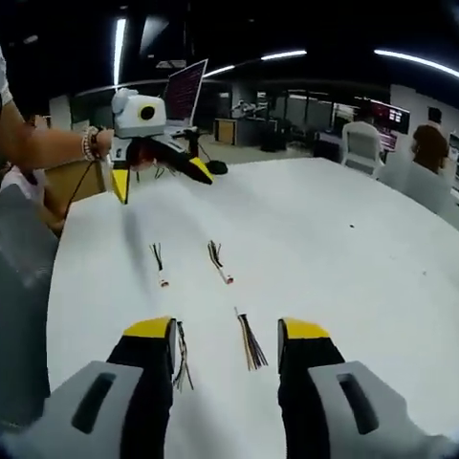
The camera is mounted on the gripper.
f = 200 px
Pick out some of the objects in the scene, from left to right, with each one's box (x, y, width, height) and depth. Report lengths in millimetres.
- wire bundle: [150, 243, 19, 44], 323 mm
- laptop: [163, 59, 45, 77], 598 mm
- wire bundle: [173, 321, 21, 71], 165 mm
- wire bundle: [208, 240, 25, 44], 322 mm
- wire bundle: [234, 308, 34, 63], 178 mm
- white chair: [341, 131, 43, 47], 1805 mm

